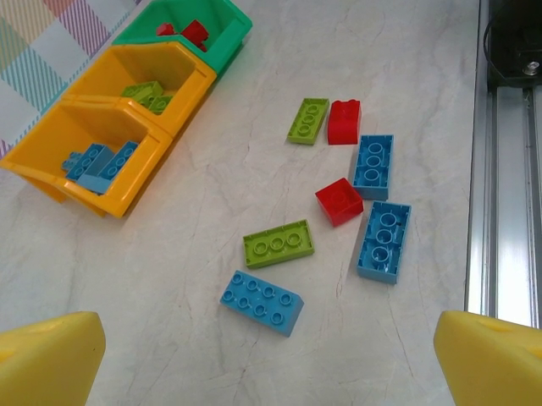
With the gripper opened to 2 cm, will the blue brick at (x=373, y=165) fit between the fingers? No
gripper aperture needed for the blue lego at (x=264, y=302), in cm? Approximately 3.1 cm
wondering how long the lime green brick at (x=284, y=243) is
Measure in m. Approximately 0.064 m
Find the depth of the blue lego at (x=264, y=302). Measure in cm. Approximately 27.2 cm
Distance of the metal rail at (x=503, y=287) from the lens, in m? Approximately 0.244 m
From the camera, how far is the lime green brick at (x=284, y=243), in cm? Approximately 30.8 cm
